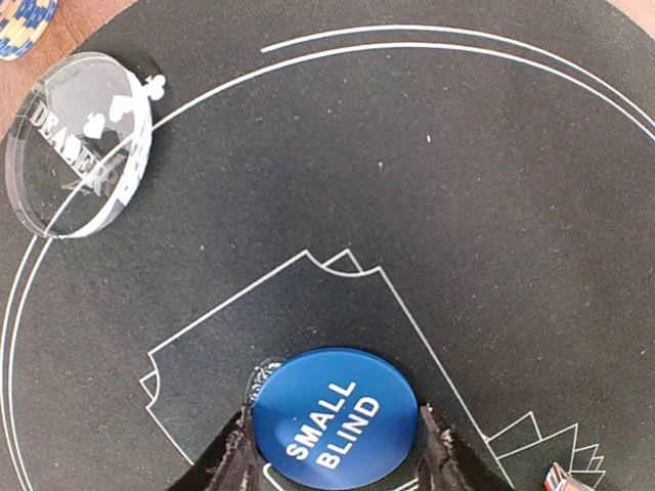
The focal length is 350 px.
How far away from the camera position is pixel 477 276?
3.61 inches

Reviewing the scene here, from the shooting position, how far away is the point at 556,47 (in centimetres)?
9.0

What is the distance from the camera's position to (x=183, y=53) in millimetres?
90

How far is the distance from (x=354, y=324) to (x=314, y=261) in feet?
0.066

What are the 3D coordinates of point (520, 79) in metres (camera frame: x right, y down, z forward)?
(0.059, -0.052, 0.090)

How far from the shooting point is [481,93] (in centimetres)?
9.0

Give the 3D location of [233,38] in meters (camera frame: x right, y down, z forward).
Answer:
(-0.030, -0.062, 0.090)

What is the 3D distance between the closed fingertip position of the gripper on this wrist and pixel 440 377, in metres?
0.033

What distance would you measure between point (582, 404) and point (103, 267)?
6.64 inches

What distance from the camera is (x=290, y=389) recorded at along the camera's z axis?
87mm

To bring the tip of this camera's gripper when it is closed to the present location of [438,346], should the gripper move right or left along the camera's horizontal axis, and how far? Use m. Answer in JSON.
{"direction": "right", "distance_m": 0.028}

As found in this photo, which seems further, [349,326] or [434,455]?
[349,326]

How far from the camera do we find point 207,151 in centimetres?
9.1

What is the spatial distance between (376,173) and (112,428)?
0.401 ft

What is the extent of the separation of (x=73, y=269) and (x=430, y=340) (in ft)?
0.373

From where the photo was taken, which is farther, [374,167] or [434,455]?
[374,167]

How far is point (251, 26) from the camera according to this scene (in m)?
0.090

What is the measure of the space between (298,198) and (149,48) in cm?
7.2

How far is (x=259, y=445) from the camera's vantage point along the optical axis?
0.281ft

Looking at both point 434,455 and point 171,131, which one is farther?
point 171,131

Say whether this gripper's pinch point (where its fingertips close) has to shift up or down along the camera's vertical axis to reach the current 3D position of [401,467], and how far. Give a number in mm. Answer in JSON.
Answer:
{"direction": "down", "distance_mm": 17}

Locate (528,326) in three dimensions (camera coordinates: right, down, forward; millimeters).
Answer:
(60, 26, 92)

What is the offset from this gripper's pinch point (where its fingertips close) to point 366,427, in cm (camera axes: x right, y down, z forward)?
(0.8, -0.4, -0.6)

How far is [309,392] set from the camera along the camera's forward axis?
0.087m

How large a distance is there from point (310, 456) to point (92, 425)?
8.1 cm
